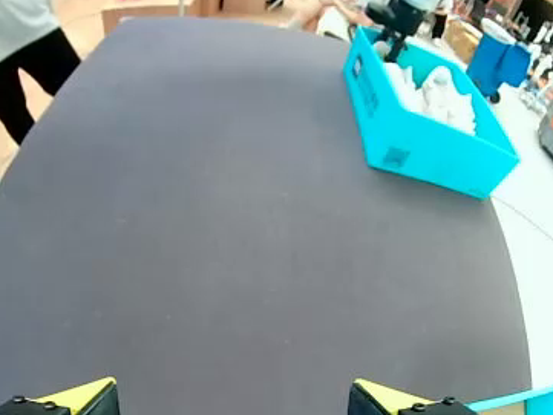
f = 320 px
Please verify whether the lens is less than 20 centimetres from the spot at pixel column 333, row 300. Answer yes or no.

no

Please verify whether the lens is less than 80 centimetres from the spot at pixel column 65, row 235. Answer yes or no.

yes

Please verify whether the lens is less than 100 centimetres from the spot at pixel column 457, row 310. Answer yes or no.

yes

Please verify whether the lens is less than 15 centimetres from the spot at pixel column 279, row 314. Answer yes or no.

no

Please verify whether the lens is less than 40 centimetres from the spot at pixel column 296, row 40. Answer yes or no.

no

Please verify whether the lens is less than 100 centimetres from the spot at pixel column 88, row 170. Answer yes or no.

yes

